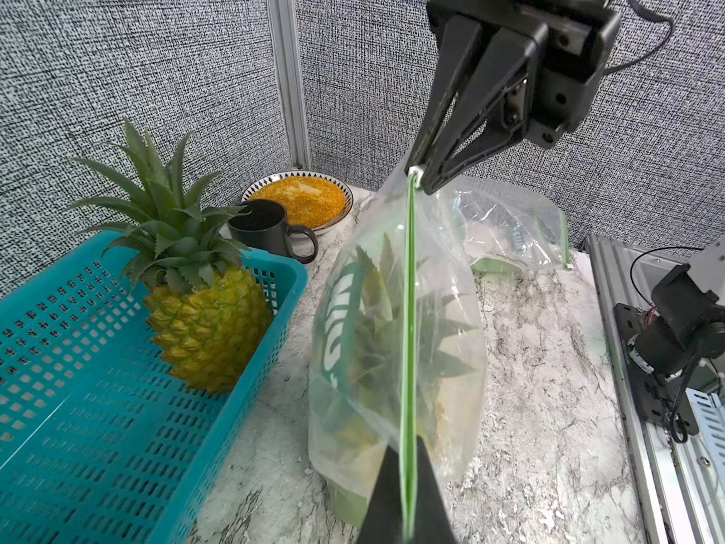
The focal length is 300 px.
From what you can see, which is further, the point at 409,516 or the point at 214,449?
the point at 214,449

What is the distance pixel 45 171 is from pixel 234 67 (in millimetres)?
330

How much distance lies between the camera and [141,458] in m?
0.328

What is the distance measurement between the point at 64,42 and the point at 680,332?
786 mm

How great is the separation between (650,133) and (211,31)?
0.768m

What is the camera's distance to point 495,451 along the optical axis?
0.327m

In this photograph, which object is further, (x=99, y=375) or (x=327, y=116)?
(x=327, y=116)

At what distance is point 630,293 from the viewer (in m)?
0.494

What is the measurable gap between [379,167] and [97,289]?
1.831ft

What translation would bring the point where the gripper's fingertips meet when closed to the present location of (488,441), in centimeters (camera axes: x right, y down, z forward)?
(13.6, 13.3, 24.1)

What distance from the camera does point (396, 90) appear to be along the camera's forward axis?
0.625 meters

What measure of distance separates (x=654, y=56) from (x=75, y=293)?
2.777 feet

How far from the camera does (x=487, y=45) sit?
15.4 centimetres

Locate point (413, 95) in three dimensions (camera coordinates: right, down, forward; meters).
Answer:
(0.108, -0.337, 0.618)

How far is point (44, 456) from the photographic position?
330mm

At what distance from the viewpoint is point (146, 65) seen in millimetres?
468

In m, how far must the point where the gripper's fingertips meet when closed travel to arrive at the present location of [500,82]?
0.161

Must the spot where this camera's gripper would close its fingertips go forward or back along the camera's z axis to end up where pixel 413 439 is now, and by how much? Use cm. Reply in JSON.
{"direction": "back", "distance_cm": 1.8}

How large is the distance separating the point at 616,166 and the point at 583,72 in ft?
1.812

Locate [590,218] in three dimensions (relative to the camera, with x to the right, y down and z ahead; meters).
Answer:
(0.499, -0.109, 0.606)

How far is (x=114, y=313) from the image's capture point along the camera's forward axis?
0.412m

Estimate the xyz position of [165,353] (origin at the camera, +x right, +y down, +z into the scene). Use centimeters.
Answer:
(-18.5, 7.4, 31.6)

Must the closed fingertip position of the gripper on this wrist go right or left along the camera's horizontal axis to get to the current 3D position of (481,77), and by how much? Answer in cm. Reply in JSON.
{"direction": "right", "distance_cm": 4.9}

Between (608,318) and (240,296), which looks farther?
(608,318)

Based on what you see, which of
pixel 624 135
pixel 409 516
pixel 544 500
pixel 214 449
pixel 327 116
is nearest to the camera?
pixel 409 516

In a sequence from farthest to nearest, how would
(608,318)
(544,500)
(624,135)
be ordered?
(624,135)
(608,318)
(544,500)

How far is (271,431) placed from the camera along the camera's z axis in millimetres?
344
